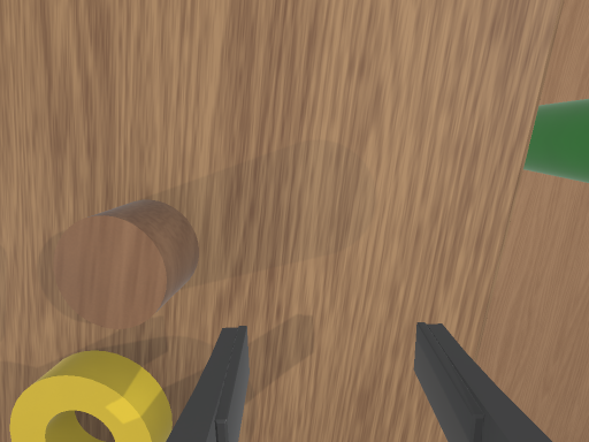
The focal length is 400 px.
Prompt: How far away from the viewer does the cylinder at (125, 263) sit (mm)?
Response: 134 millimeters

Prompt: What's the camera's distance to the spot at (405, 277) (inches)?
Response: 6.2 inches

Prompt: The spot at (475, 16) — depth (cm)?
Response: 13.4 centimeters

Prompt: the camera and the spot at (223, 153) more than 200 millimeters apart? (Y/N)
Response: N

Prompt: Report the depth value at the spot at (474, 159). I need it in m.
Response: 0.144 meters

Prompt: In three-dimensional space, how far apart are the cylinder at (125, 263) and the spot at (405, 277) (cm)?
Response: 10.2 centimeters

